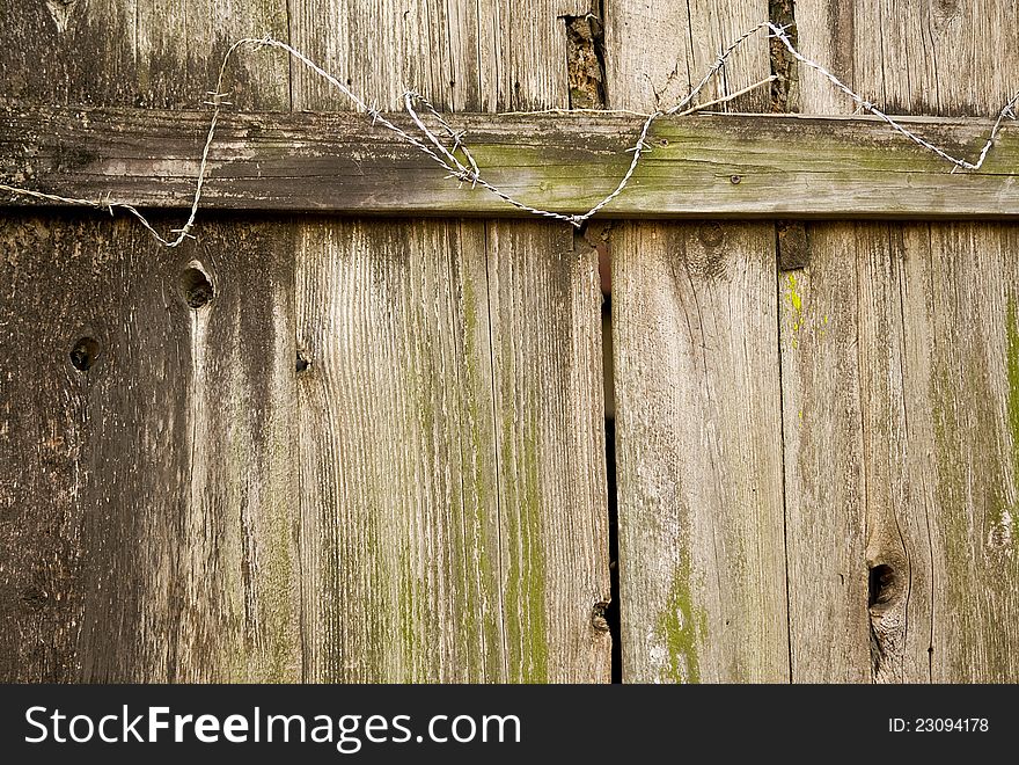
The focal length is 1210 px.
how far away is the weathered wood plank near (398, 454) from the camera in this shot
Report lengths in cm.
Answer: Approx. 85.0cm
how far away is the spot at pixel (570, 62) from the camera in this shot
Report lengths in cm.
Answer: Approx. 86.3cm
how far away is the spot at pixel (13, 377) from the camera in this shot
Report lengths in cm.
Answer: Approx. 81.0cm
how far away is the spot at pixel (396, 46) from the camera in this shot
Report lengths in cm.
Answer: Approx. 84.8cm
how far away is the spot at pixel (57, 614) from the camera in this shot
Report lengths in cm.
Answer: Approx. 81.3cm
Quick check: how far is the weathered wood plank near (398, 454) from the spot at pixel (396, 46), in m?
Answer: Approx. 0.286m
